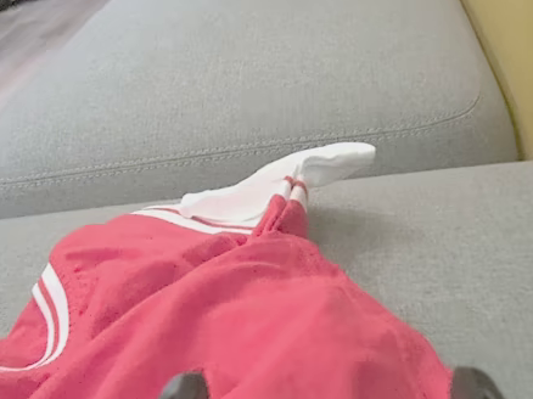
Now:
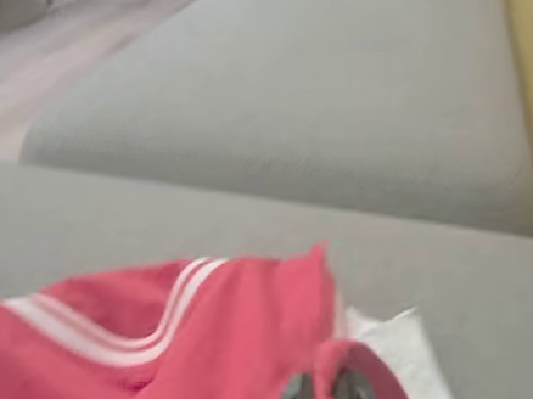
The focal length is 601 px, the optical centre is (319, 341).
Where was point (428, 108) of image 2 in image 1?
[366, 52]
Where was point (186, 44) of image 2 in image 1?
[97, 53]
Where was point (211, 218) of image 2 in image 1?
hidden
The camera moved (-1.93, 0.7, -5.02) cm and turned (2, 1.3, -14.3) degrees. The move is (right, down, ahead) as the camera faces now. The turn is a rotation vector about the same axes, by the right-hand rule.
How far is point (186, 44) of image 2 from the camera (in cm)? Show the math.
In image 1: (97, 53)
Lens distortion: small
Corrected for the turn = (97, 53) rotated by (-2, -1.3, 14.3) degrees = (160, 29)
Shift in x = 160 − 186 = -26 px
Pixels from centre = 160 − 319 = -159 px
Depth = (focal length × move right − pixels from centre × move ahead) ÷ shift = (601 × (-1.93) − (-159) × (-5.02)) ÷ (-26) = (-1159.93 − 798.18) ÷ (-26) = -1958.11 ÷ (-26) = 75.3 cm
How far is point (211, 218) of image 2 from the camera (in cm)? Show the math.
In image 1: hidden, so can't triangulate
Estimated depth ≈ 41.1 cm
